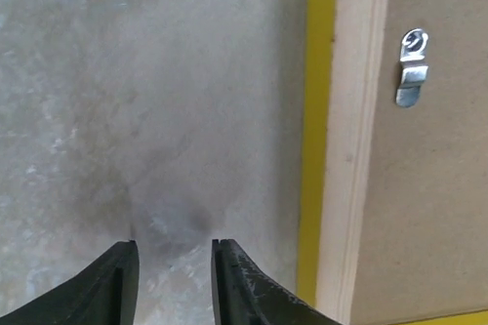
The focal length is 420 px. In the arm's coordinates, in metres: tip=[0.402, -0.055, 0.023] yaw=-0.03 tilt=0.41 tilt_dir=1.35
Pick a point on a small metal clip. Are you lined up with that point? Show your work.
Small metal clip: at (415, 41)
Going straight down, the gripper lands at: (175, 232)
Offset right in the picture: about 0.076 m
Offset up in the picture: about 0.069 m
Picture right, in the arm's axes = (cos(yaw), sin(yaw)) = (cos(-0.03), sin(-0.03)) = (1.000, -0.030)
Picture up, in the arm's axes = (-sin(yaw), cos(yaw)) = (0.030, 1.000)
Move = offset right * picture right + offset up * picture up = 0.076 * (1.000, -0.030) + 0.069 * (0.030, 1.000) = (0.078, 0.067) m
New position = tip + move = (0.402, -0.055) + (0.078, 0.067) = (0.480, 0.012) m
Length of the move = sqrt(0.078^2 + 0.067^2) = 0.103 m
Lined up (within 0.02 m)? 0.103 >= 0.02, so no
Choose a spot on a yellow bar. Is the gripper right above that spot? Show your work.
Yellow bar: at (311, 146)
Going straight down, the gripper lands at: (175, 232)
Offset right in the picture: about 0.048 m
Offset up in the picture: about 0.033 m
Picture right, in the arm's axes = (cos(yaw), sin(yaw)) = (cos(-0.03), sin(-0.03)) = (1.000, -0.030)
Picture up, in the arm's axes = (-sin(yaw), cos(yaw)) = (0.030, 1.000)
Move = offset right * picture right + offset up * picture up = 0.048 * (1.000, -0.030) + 0.033 * (0.030, 1.000) = (0.049, 0.032) m
New position = tip + move = (0.402, -0.055) + (0.049, 0.032) = (0.451, -0.023) m
Length of the move = sqrt(0.049^2 + 0.032^2) = 0.059 m
Lined up (within 0.02 m)? 0.059 >= 0.02, so no
